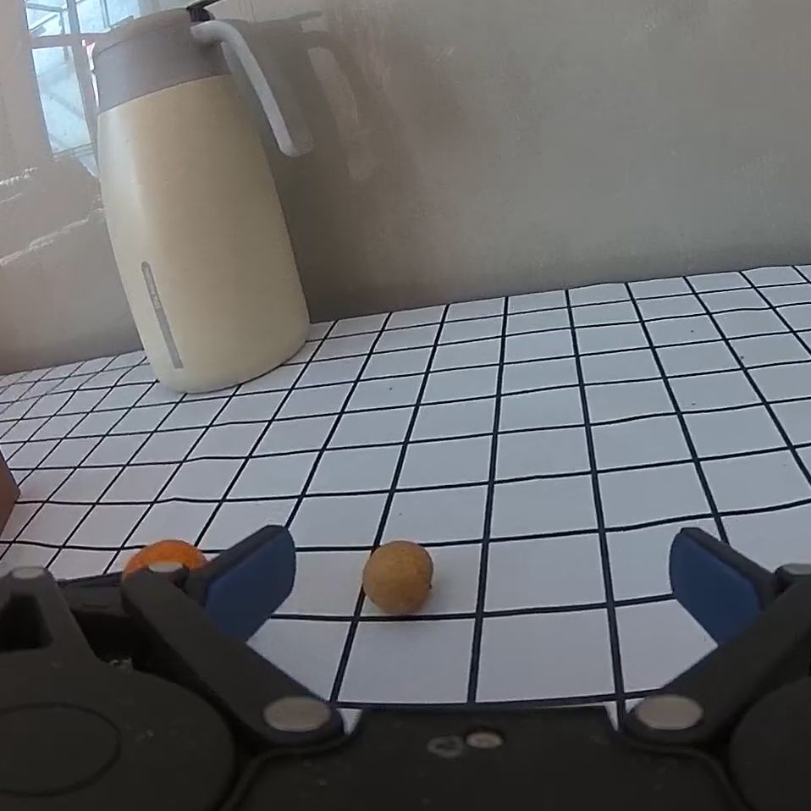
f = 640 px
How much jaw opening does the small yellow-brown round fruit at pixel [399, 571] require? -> 1.0 inches
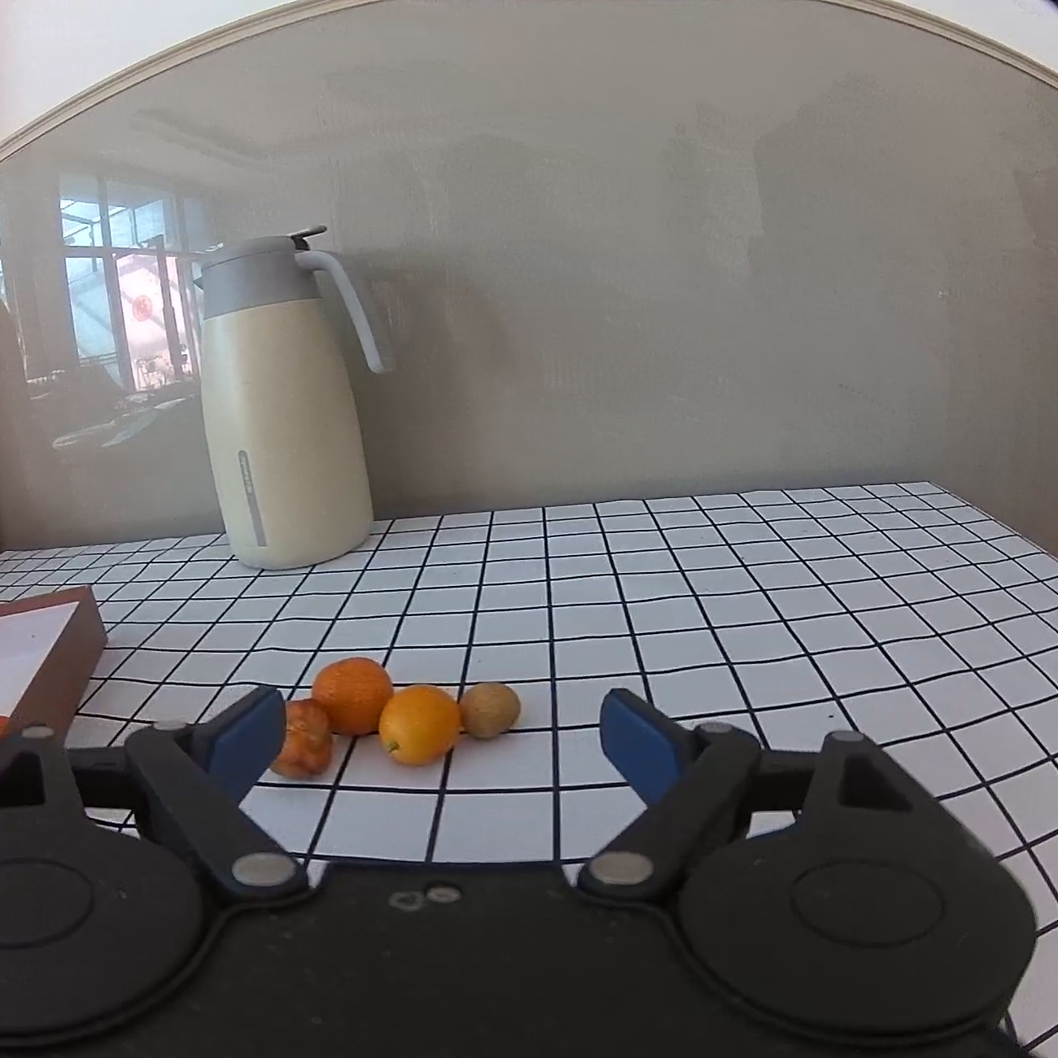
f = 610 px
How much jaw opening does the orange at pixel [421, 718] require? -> 1.4 inches
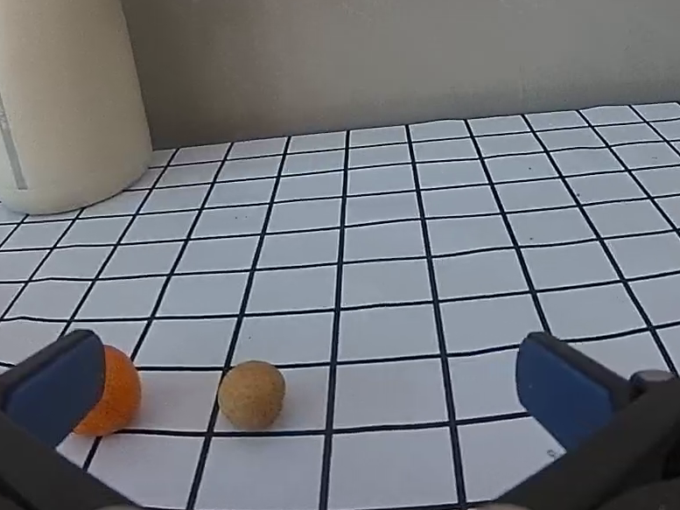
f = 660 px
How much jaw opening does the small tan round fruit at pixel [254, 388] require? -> 1.0 inches
